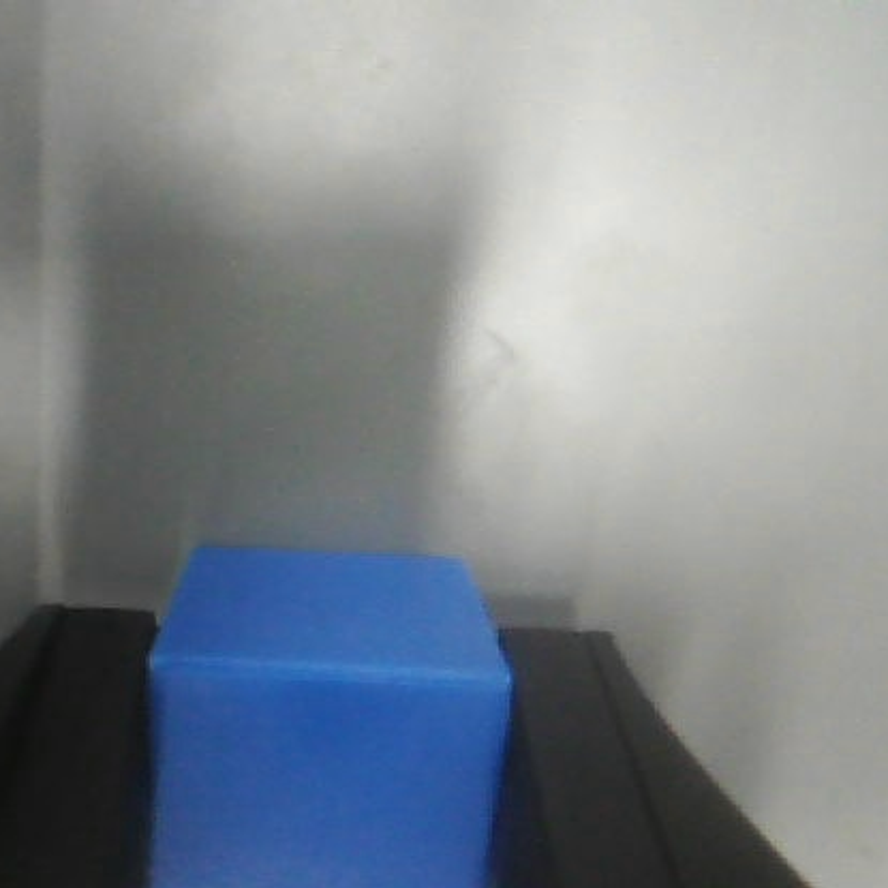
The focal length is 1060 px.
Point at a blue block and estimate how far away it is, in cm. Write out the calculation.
Location: (332, 685)
Endpoints: (157, 759), (500, 771)
Size in the image = √((500 - 157)² + (771 - 759)²) = 343 px
Actual size ≈ 3.4 cm
Depth = focal length × actual size / size in the image = 1060 × 3.4 / 343 = 10.5 cm
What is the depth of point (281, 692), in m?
0.102
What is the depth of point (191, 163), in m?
0.121
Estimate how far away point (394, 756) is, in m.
0.103
